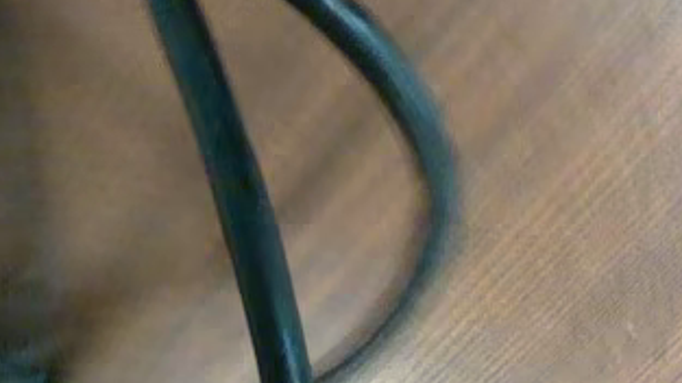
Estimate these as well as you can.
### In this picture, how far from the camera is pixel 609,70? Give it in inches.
5.6 in

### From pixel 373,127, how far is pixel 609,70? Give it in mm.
48 mm

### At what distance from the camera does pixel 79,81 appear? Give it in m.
0.147 m

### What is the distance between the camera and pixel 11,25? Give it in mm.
144 mm

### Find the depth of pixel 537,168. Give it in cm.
14.8 cm

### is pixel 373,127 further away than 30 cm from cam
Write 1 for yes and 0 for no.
0

